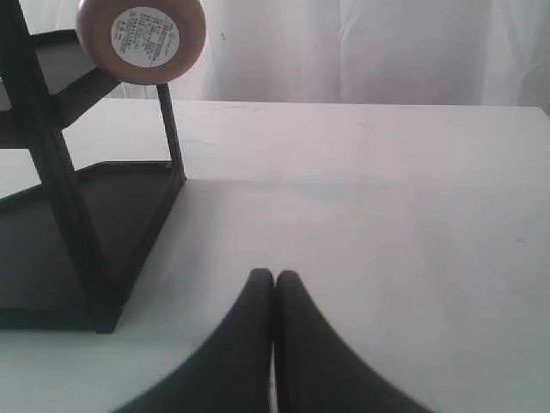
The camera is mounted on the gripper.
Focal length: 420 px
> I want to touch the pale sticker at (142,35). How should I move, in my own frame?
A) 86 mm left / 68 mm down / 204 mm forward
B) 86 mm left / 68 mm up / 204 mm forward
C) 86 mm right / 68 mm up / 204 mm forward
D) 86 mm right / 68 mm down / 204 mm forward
B)
